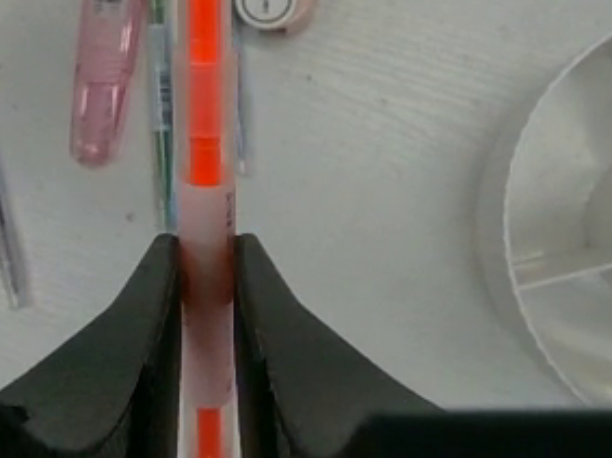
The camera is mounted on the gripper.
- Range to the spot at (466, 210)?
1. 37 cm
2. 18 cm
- 1
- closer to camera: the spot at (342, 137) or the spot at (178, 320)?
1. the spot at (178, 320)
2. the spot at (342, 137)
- 1
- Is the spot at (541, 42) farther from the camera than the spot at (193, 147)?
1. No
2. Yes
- 2
